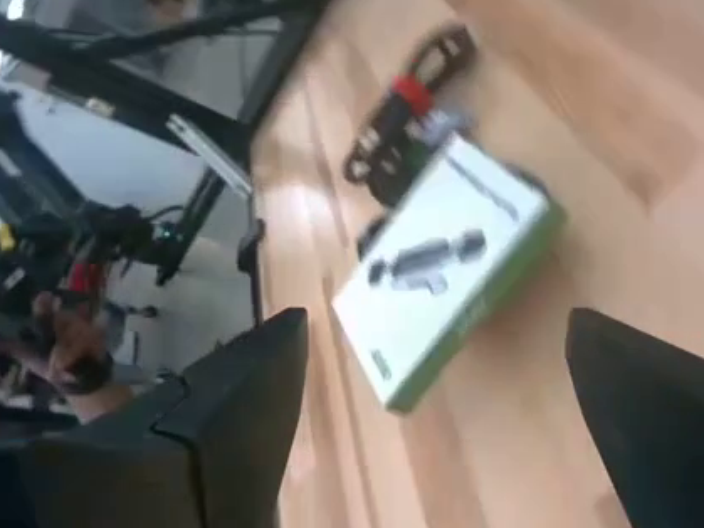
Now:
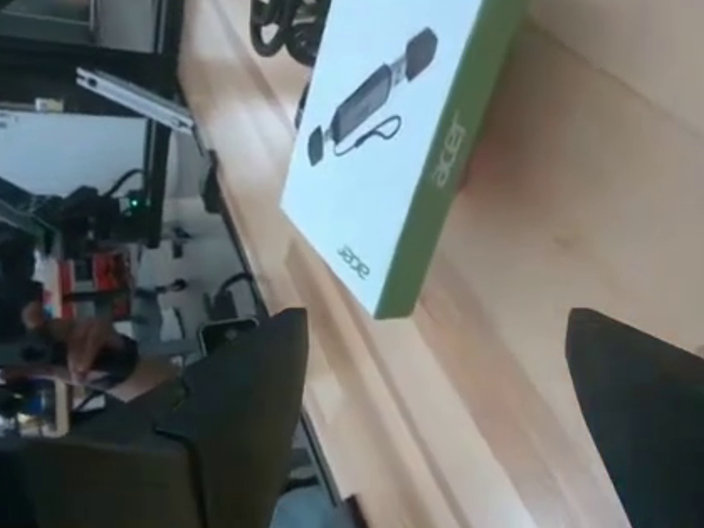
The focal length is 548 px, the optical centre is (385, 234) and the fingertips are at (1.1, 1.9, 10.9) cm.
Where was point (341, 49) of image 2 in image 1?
[418, 217]
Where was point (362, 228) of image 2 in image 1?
[394, 343]
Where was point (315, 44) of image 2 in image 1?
[394, 197]
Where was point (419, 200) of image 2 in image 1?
[442, 340]
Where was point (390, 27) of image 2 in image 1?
[456, 215]
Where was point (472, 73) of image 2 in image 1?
[502, 273]
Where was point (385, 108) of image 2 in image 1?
[439, 273]
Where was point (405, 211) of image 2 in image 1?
[427, 343]
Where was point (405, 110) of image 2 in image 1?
[452, 280]
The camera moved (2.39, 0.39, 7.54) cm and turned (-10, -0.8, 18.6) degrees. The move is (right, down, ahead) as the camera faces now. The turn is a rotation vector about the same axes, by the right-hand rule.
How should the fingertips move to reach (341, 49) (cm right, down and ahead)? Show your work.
Match in image 1: (418, 217)
Lens distortion: small
Without the rotation = (418, 217) rotated by (10, 0.8, -18.6) degrees = (403, 110)
Disparity in x = 403 - 341 = 62 px
Pixels from centre = 403 - 385 = 18 px
Depth = (focal length × move right - pixels from centre × move ahead) / disparity = (548 × 2.39 - 18 × 7.54) / 62 = (1309.72 - 135.72) / 62 = 1174 / 62 = 18.9 cm
Right of the camera = (x - centre x) × depth / focal length = (341 - 385) × 18.9 / 548 = -1.5 cm
Down from the camera = (y - centre y) × depth / focal length = (49 - 234) × 18.9 / 548 = -6.4 cm
Offset = (right, down, depth) - fingertips = (-1.5, -6.4, 18.9) - (1.1, 1.9, 10.9) = (-2.6, -8.3, 8.0) cm
Between the fingers? no
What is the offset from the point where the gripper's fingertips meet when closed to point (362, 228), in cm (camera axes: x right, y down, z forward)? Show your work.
Match in image 1: (394, 343)
Lens distortion: small
Without the rotation = (394, 343) rotated by (10, 0.8, -18.6) degrees = (420, 238)
Disparity in x = 420 - 362 = 58 px
Pixels from centre = 420 - 385 = 35 px
Depth = (focal length × move right - pixels from centre × move ahead) / disparity = (548 × 2.39 - 35 × 7.54) / 58 = (1309.72 - 263.9) / 58 = 1045.82 / 58 = 18.0 cm
Right of the camera = (x - centre x) × depth / focal length = (362 - 385) × 18.0 / 548 = -0.8 cm
Down from the camera = (y - centre y) × depth / focal length = (228 - 234) × 18.0 / 548 = -0.2 cm
Offset = (right, down, depth) - fingertips = (-0.8, -0.2, 18.0) - (1.1, 1.9, 10.9) = (-1.9, -2.1, 7.1) cm
Between the fingers? no
